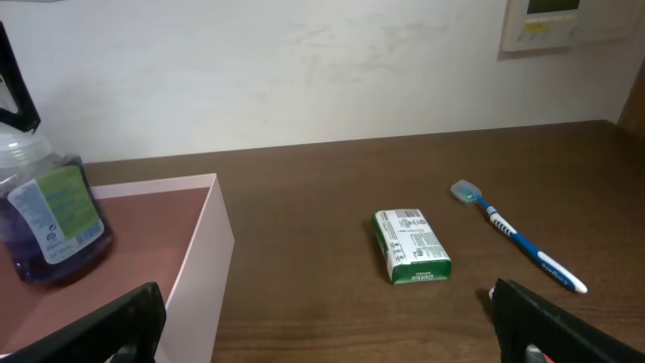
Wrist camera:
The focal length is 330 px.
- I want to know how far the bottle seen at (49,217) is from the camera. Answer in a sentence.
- I'd estimate 26.8 centimeters.
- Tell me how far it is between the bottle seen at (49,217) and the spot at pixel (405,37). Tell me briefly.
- Somewhere around 53.7 centimeters.
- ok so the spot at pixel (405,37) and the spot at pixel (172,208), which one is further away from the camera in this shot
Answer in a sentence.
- My answer is the spot at pixel (405,37).
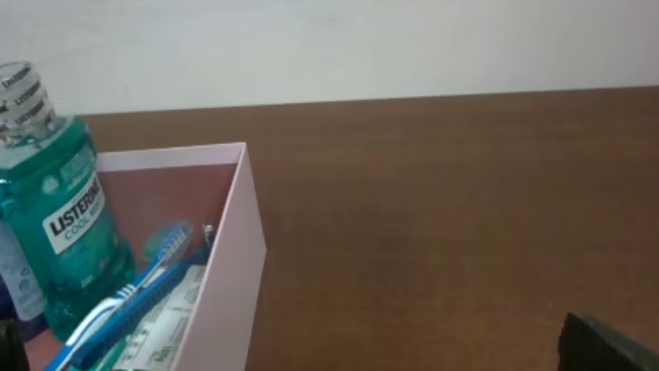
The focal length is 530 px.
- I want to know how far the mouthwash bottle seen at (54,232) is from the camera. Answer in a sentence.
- I'd estimate 29.4 centimeters.
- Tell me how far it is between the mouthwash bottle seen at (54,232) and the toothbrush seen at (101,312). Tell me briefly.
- Somewhere around 6.1 centimeters.
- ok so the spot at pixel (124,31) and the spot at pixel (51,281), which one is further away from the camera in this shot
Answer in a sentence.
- My answer is the spot at pixel (124,31).
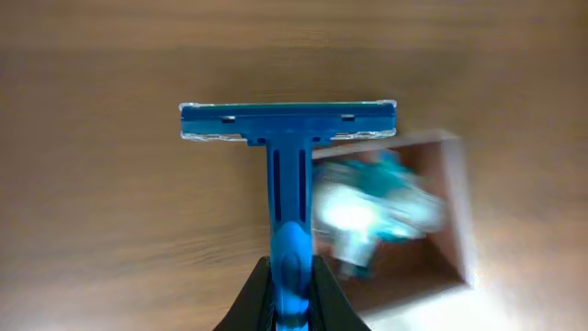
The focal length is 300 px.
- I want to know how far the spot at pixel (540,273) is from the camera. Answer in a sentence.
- I'd estimate 49.0 centimeters.
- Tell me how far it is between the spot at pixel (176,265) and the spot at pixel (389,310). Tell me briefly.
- Somewhere around 25.9 centimeters.
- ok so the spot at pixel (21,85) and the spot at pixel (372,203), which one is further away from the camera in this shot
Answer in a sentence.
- My answer is the spot at pixel (21,85).
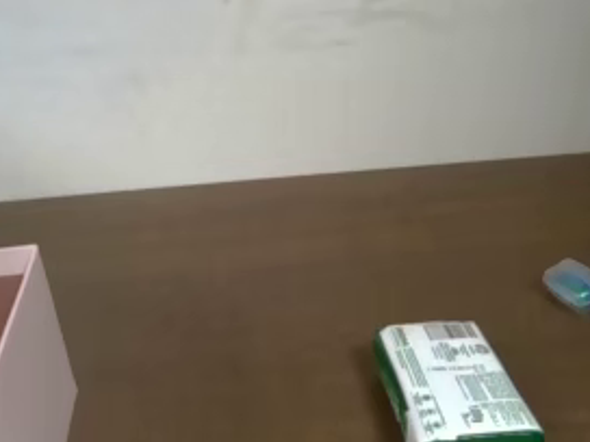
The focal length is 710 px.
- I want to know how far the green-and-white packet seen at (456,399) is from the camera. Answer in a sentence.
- I'd estimate 31.9 centimeters.
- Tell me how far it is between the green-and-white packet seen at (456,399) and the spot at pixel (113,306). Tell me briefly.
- Somewhere around 23.8 centimeters.
